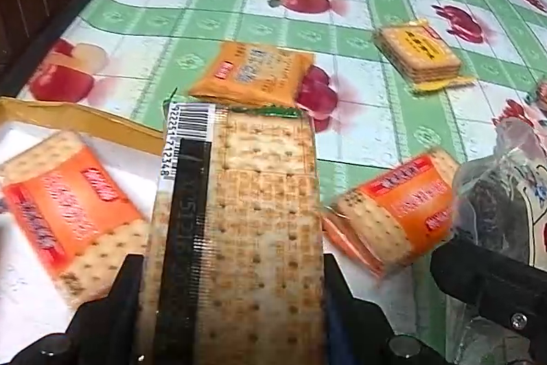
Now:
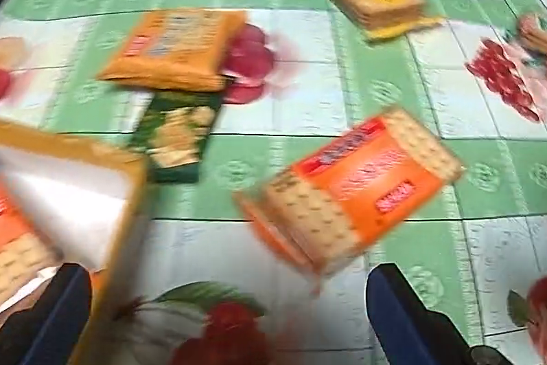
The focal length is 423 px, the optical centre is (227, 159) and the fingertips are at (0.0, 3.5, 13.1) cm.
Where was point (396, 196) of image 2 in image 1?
[440, 217]
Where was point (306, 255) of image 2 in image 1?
[372, 257]
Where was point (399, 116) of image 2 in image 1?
[442, 156]
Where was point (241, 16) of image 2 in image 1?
[309, 58]
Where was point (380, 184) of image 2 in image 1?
[428, 207]
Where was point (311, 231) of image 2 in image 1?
[375, 239]
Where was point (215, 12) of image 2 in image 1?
[286, 50]
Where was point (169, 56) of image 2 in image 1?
[253, 83]
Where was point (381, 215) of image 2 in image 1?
[429, 231]
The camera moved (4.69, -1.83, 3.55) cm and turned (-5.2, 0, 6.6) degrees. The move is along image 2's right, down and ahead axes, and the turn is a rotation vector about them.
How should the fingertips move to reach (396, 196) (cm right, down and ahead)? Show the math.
Same point in image 1: (440, 217)
Lens distortion: too large to triangulate
Estimated depth: about 19.4 cm
Right of the camera: about 8.2 cm
Down from the camera: about 1.8 cm
From the fingertips = (right, down, depth) - fingertips = (8.2, 1.8, 19.4) - (0.0, 3.5, 13.1) = (8.2, -1.7, 6.3) cm
Between the fingers? no
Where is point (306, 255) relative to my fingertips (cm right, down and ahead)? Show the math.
Same point in image 1: (372, 257)
Lens distortion: too large to triangulate
Estimated depth: about 18.2 cm
Right of the camera = (x - centre x) * depth / focal length = (306 - 227) * 18.2 / 423 = 3.4 cm
Down from the camera = (y - centre y) * depth / focal length = (255 - 159) * 18.2 / 423 = 4.1 cm
From the fingertips = (right, down, depth) - fingertips = (3.4, 4.1, 18.2) - (0.0, 3.5, 13.1) = (3.4, 0.6, 5.1) cm
Between the fingers? no
